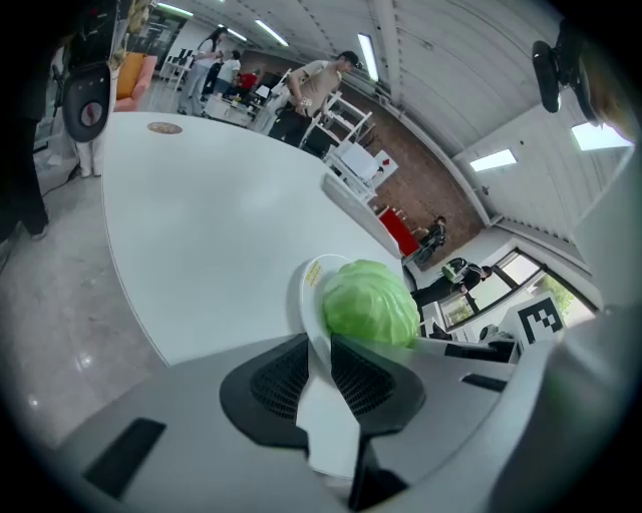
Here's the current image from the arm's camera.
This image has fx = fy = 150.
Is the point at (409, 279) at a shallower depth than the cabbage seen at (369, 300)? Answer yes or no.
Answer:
No.
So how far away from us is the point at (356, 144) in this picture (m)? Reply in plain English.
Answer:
The depth of the point at (356, 144) is 1.336m.
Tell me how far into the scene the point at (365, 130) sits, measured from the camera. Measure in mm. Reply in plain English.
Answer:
The point at (365, 130) sits 3058mm from the camera.
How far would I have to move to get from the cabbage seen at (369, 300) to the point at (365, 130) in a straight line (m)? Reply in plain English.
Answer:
Going straight from the cabbage seen at (369, 300) to the point at (365, 130) covers 4.523m.
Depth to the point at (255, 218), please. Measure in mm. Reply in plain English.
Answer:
From the lens, the point at (255, 218) is about 155mm away.
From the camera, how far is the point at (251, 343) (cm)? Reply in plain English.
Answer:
The estimated depth of the point at (251, 343) from the camera is 8.5cm.
